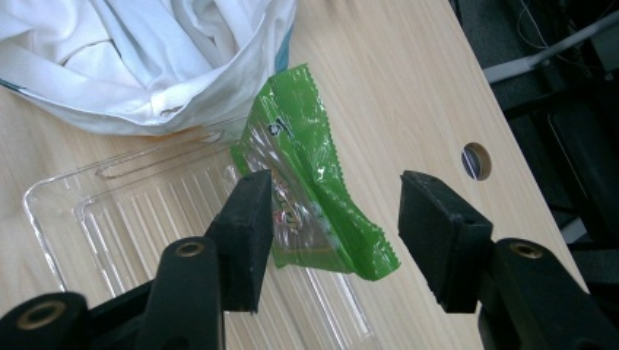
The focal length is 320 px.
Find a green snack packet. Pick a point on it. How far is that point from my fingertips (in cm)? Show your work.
Where the fingertips would meet: at (334, 193), depth ≈ 11.2 cm
Green snack packet: at (314, 175), depth ≈ 16.1 cm
Ahead = object depth − fingertip depth = 16.1 − 11.2 = 4.9 cm
Right of the fingertips ≈ -0.6 cm
Down from the fingertips ≈ -0.6 cm
Distance = √(ahead² + right² + down²) = √(4.9² + (-0.6)² + (-0.6)²) = 5.0 cm
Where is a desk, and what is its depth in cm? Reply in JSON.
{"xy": [408, 88], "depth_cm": 38.2}
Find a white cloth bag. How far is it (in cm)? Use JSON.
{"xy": [146, 59], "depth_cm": 26.6}
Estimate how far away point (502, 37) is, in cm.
143.1
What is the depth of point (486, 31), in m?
1.403
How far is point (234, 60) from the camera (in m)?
0.196
